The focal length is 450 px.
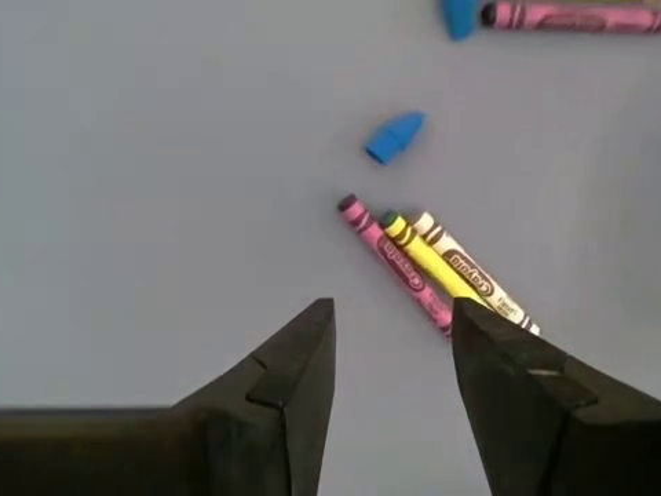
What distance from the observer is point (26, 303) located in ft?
0.57

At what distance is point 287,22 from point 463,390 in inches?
5.49

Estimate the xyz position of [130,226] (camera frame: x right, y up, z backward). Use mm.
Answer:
(-75, 8, -173)

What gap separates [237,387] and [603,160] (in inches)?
7.45

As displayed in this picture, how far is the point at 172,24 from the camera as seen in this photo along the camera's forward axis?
161 mm

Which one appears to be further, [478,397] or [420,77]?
[420,77]

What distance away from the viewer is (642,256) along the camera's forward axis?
199 mm

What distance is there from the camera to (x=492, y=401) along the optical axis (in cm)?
8.2

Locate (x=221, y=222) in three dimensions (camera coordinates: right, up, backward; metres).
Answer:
(-0.042, 0.010, -0.176)

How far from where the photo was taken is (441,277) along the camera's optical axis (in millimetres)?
185

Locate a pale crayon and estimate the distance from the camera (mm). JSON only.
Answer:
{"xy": [438, 262], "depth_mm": 183}

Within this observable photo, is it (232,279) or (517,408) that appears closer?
(517,408)

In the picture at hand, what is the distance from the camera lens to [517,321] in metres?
0.19

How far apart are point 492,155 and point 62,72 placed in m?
0.16

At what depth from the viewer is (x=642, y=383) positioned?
0.21 metres

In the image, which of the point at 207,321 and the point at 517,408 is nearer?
the point at 517,408

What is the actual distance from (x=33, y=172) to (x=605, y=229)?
23.2 cm

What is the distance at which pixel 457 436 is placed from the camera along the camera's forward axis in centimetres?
20.6
